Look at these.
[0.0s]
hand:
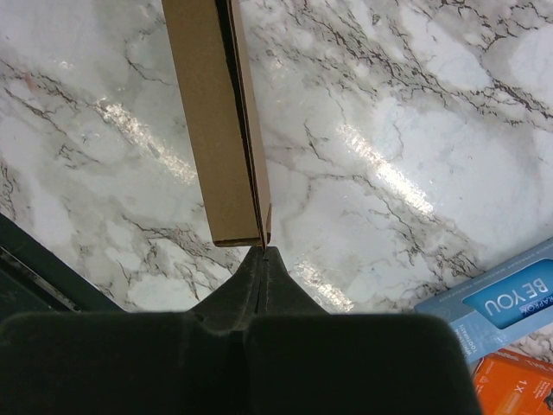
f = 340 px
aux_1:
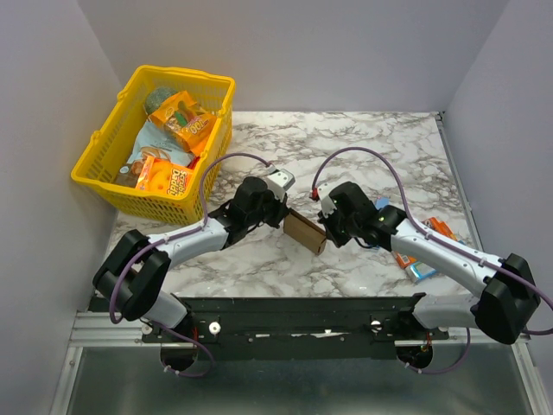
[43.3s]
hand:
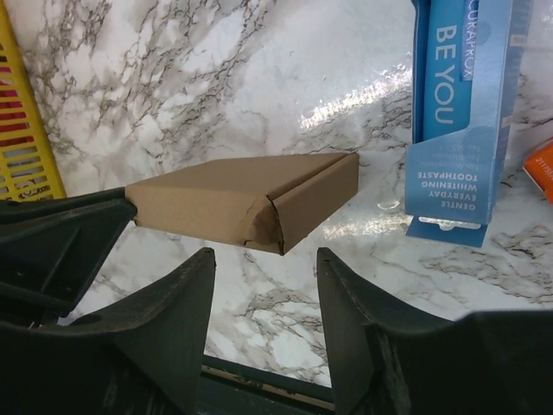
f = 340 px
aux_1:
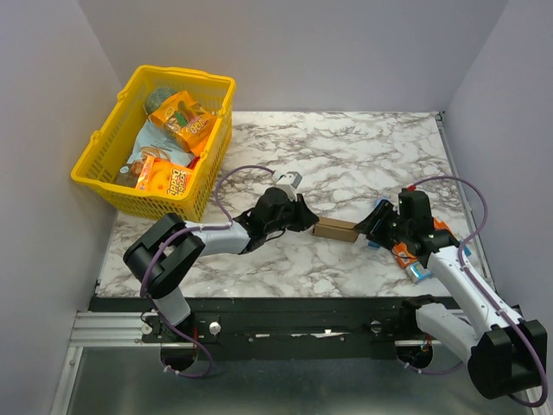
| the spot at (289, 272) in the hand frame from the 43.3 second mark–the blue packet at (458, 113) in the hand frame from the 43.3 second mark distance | 17.3 centimetres |
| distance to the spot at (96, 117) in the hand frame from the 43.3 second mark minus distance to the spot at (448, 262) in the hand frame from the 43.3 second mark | 19.3 centimetres |
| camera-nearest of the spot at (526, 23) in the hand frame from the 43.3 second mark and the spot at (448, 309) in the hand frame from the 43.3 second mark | The spot at (526, 23) in the hand frame from the 43.3 second mark |
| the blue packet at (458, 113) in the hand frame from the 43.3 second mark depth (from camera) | 14.6 centimetres |
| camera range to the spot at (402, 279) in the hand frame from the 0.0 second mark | 25.3 centimetres |
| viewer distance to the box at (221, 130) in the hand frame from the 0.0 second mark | 14.4 centimetres |
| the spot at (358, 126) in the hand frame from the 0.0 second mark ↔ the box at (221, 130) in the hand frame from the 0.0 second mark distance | 11.7 centimetres |
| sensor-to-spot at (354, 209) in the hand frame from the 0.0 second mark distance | 24.1 centimetres |
